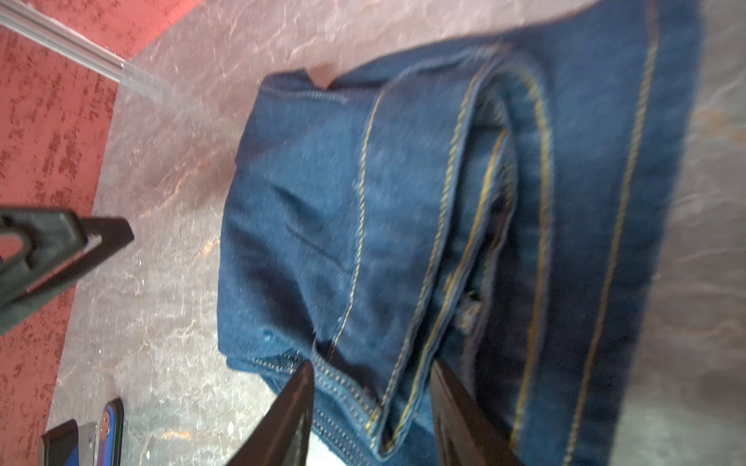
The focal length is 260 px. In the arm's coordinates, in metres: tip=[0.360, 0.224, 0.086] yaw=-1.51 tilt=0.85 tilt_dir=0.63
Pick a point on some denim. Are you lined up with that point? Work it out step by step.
Denim: at (447, 204)
Spot straight below the gripper: (399, 357)
Offset right in the image ≈ 0.031 m
Offset up in the image ≈ 0.057 m
Image right, in the arm's axes = (cos(yaw), sin(yaw)) = (cos(-1.51), sin(-1.51)) = (0.061, -0.998)
Image up, in the arm's axes = (-sin(yaw), cos(yaw)) = (0.998, 0.061)
Move = offset right · image right + offset up · image up = 0.031 · (0.061, -0.998) + 0.057 · (0.998, 0.061) = (0.059, -0.027) m
Goal = tip + move = (0.360, 0.224) + (0.059, -0.027) = (0.419, 0.197) m
Length of the move = √(0.059² + (-0.027)²) = 0.065 m
Lined up (within 0.02 m)? 0.065 ≥ 0.02, so no
